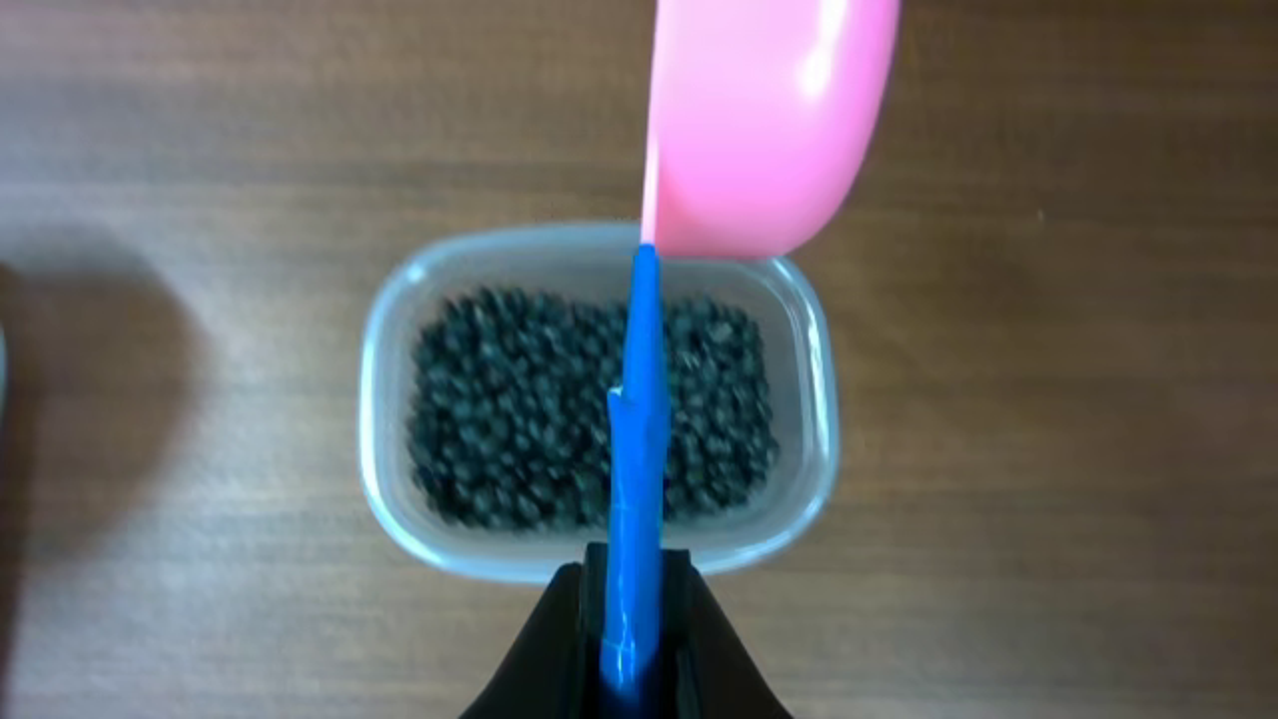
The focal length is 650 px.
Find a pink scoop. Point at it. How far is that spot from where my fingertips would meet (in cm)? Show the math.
Where the fingertips would meet: pixel (630, 596), depth ≈ 9.5 cm
Pink scoop: pixel (769, 66), depth ≈ 10.6 cm
Ahead = object depth − fingertip depth = 10.6 − 9.5 = 1.1 cm
Right of the fingertips ≈ 2.3 cm
Down from the fingertips ≈ -8.3 cm
Total distance = √(ahead² + right² + down²) = √(1.1² + 2.3² + (-8.3)²) = 8.7 cm
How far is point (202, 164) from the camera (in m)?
0.303
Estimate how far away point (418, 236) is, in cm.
30.2
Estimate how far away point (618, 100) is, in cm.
32.2
